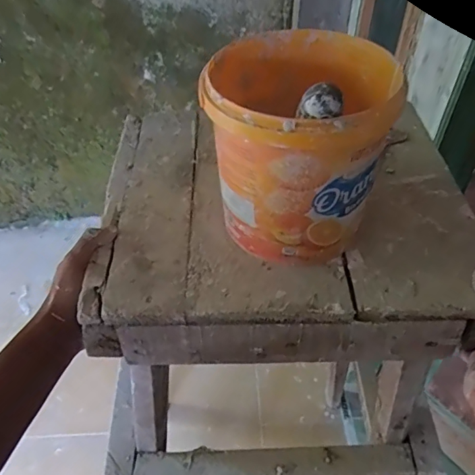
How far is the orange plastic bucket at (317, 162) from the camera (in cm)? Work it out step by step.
Opposite edges: (304, 29), (306, 262)
True size: about 21.8 cm
Size in pixels = sqrt((306 - 304)^2 + (262 - 29)^2) = 233 px
Focal length: about 450 px
Distance from the camera = focal length * true size / size in pixels = 450 * 21.8 / 233 = 42.1 cm
